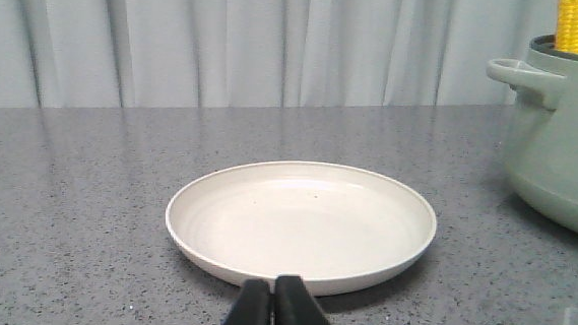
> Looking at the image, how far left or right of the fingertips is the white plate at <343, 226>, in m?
right: 0.063
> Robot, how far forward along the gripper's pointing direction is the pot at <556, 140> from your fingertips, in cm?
24.5
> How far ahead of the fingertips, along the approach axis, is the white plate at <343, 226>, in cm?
25.0
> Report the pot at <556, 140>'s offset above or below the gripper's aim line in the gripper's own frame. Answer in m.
down: 0.030
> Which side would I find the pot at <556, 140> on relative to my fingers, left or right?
right
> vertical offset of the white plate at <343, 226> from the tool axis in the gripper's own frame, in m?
down: 0.101
